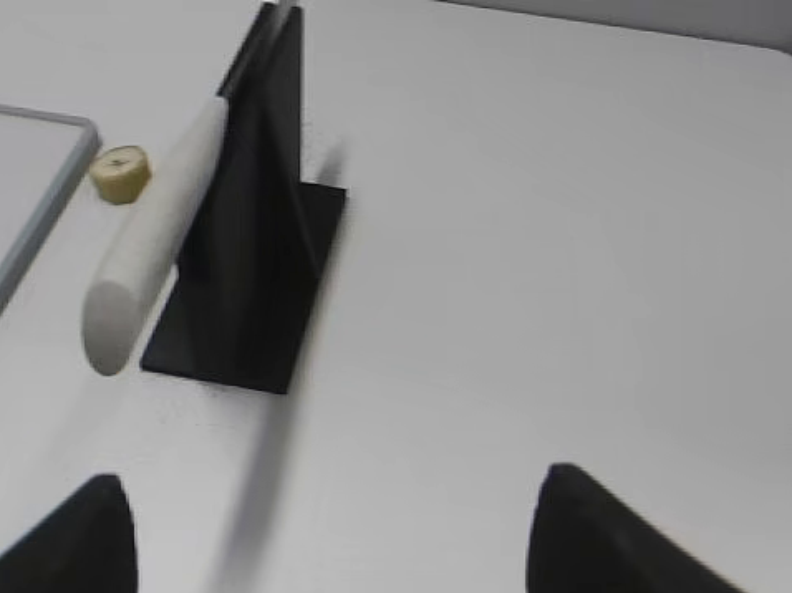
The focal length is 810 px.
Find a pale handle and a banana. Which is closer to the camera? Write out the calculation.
Pale handle: at (133, 272), depth ≈ 26.5 cm
Banana: at (118, 173), depth ≈ 48.3 cm
Compare the depths: 26.5 < 48.3
Closer: pale handle
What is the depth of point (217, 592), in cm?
35.0
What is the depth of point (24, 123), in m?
0.523
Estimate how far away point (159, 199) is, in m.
0.285
